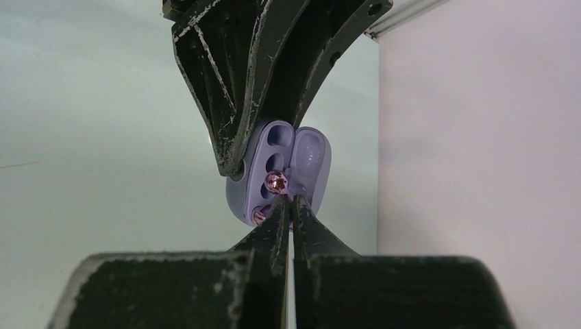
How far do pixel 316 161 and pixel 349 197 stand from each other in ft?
1.665

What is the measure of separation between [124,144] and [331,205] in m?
0.396

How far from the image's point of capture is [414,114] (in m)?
0.675

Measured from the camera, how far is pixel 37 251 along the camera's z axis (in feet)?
1.095

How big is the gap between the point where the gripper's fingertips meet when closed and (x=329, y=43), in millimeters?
85

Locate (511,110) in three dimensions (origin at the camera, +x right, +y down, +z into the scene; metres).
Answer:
(0.392, -0.100, 0.523)

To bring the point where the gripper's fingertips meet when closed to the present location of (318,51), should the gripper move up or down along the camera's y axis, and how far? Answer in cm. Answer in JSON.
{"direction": "up", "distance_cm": 7.9}

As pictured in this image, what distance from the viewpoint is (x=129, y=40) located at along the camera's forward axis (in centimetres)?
41.3

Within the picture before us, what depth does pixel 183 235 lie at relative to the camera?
43.2cm

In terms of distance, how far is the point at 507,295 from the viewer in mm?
489

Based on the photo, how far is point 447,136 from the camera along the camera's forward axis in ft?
1.997

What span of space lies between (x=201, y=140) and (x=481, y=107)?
52.2 cm

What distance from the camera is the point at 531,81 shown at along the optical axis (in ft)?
1.659

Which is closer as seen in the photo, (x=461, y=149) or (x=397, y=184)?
(x=461, y=149)

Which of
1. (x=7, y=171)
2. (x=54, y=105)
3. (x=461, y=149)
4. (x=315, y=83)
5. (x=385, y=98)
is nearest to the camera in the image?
(x=315, y=83)

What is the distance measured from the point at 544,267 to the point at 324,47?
53.0 cm

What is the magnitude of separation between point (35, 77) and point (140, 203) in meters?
0.192

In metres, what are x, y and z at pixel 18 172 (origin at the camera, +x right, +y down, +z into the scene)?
(-0.312, 0.007, 0.331)

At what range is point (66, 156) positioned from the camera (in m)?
0.358

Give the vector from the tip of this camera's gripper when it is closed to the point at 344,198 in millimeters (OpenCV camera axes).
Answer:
(112, 54, 493)

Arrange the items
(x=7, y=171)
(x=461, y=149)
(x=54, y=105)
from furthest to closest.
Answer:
(x=461, y=149)
(x=54, y=105)
(x=7, y=171)

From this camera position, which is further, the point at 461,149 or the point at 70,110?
the point at 461,149

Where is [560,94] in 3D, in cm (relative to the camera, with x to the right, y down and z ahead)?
(43.3, -11.6, 47.2)

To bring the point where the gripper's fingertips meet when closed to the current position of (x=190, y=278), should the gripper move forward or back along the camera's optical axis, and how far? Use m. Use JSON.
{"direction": "back", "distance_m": 0.117}

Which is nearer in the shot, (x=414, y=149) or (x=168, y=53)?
(x=168, y=53)

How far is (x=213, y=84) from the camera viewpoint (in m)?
0.158
